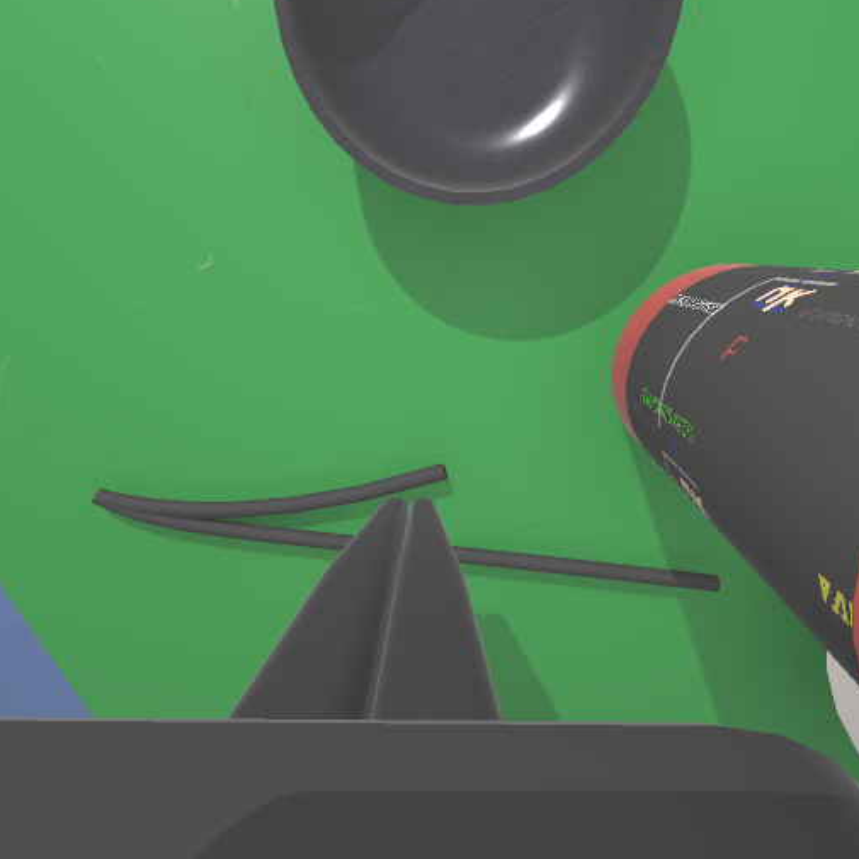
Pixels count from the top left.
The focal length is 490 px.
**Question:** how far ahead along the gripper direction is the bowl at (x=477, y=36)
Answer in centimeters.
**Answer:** about 3 centimeters

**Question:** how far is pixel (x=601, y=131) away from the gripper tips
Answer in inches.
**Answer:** about 4 inches

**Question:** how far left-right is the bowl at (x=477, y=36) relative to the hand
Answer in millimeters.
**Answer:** 18 millimeters right

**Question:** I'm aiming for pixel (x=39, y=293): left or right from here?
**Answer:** left

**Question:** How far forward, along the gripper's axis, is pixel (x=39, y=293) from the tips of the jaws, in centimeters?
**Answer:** about 4 centimeters

